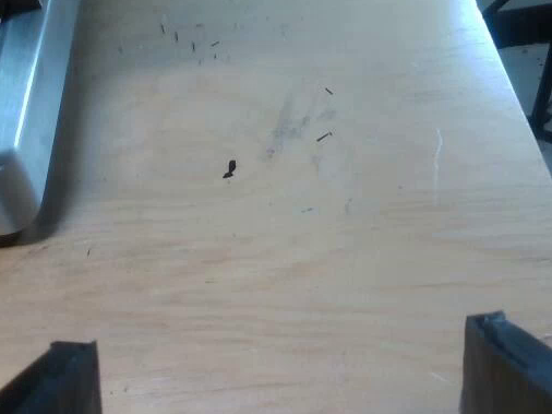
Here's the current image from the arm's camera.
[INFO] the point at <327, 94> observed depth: 15.6 inches
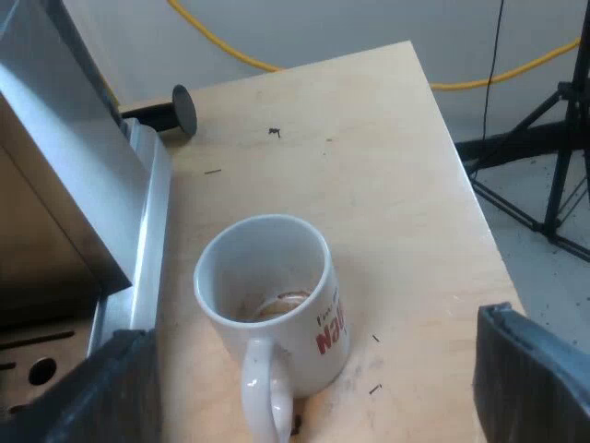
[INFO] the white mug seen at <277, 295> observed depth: 16.1 inches
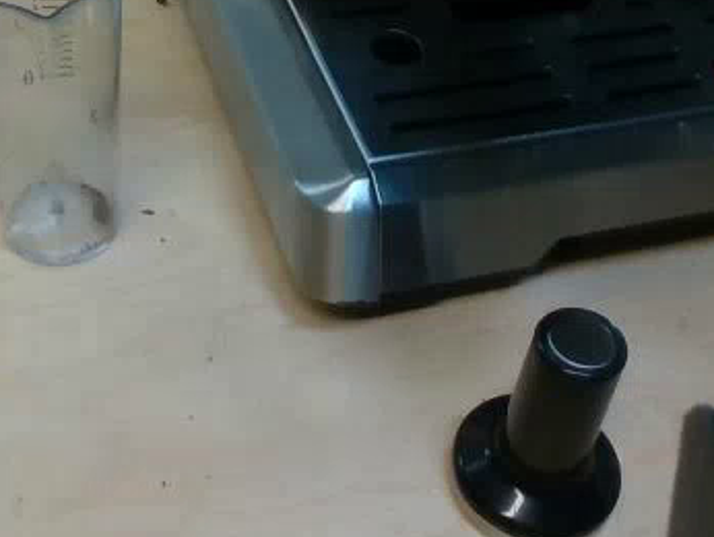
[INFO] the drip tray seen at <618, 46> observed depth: 17.6 inches
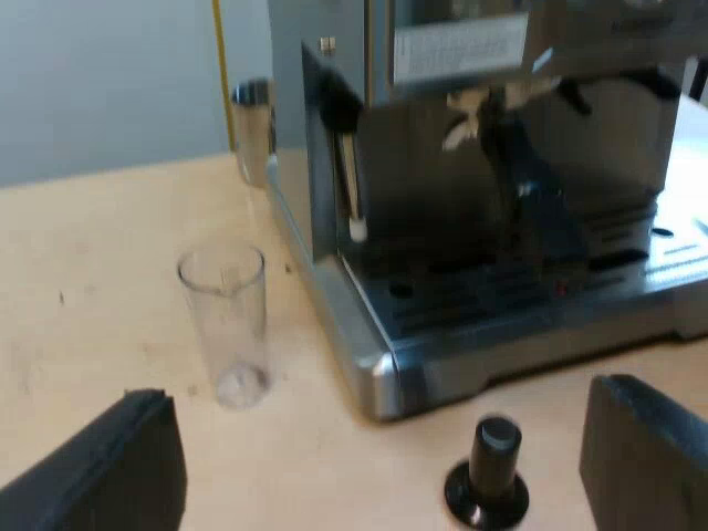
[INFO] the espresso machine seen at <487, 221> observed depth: 21.2 inches
